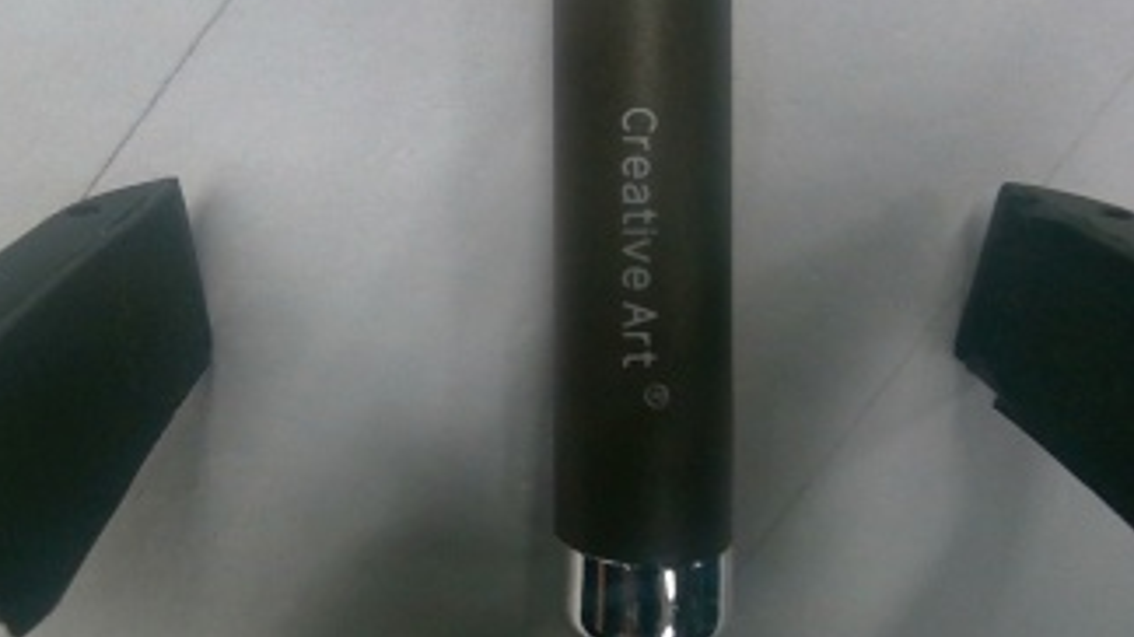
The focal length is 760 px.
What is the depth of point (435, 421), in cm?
9.6
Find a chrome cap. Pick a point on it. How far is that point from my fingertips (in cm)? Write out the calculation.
Where the fingertips would meet: at (569, 247), depth ~ 10.8 cm
Chrome cap: at (649, 603), depth ~ 7.3 cm
Ahead = object depth - fingertip depth = 7.3 - 10.8 = -3.5 cm
Right of the fingertips ~ 0.6 cm
Down from the fingertips ~ 3.6 cm
Total distance = sqrt(ahead**2 + right**2 + down**2) = sqrt((-3.5)**2 + 0.6**2 + 3.6**2) = 5.1 cm
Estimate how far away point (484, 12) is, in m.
0.09
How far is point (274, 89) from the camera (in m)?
0.09
